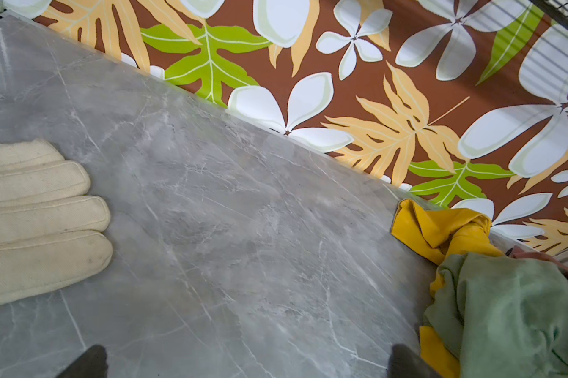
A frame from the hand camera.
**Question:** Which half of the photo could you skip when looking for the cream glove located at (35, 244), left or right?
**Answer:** right

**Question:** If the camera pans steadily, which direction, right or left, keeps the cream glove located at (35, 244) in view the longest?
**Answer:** left

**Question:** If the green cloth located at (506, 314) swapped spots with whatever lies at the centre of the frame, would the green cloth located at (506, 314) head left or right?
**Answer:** left

